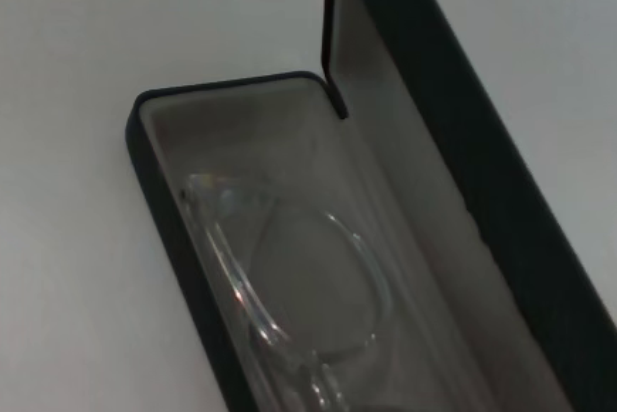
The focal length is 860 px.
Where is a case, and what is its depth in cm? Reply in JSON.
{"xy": [443, 407], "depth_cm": 22.3}
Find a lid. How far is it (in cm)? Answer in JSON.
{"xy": [430, 105], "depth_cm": 18.6}
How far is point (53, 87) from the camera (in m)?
0.23
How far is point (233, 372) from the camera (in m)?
0.20
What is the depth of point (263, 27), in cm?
26.3
